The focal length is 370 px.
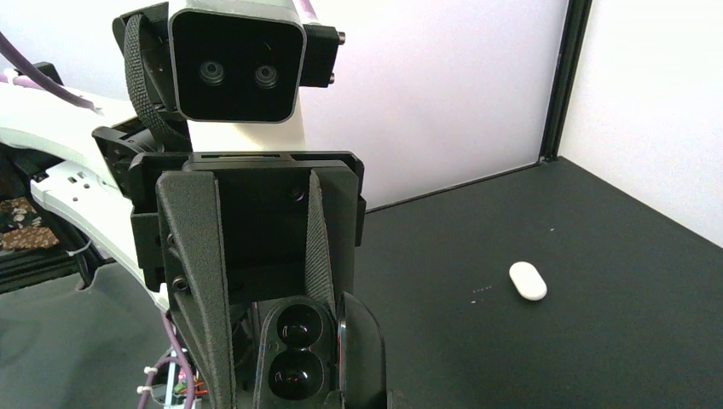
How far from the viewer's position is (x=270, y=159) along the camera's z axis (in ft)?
0.488

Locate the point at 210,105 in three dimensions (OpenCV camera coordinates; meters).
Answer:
(-0.055, -0.038, 0.137)

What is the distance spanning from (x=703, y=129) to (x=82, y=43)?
937 mm

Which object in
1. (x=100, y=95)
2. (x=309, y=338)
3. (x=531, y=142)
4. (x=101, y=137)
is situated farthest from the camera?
(x=531, y=142)

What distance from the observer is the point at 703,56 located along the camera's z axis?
0.547 m

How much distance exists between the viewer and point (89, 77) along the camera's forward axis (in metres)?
0.540

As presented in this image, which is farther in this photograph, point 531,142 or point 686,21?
point 531,142

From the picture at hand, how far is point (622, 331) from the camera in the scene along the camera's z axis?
18.81 inches

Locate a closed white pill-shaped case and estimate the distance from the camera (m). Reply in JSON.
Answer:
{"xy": [527, 279], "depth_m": 0.541}

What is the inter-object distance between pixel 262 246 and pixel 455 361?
0.409 metres

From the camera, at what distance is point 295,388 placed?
112 millimetres

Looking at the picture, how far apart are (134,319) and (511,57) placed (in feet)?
2.735

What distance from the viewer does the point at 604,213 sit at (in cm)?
67.3

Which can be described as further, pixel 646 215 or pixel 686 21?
pixel 646 215

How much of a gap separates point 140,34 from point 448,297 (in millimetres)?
503

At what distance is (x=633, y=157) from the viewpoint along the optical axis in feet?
2.263

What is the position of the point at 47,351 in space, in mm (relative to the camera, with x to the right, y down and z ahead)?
(-466, 219, 548)

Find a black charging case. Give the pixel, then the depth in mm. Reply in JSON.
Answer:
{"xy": [293, 375], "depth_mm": 112}

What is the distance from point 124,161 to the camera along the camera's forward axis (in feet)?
0.826
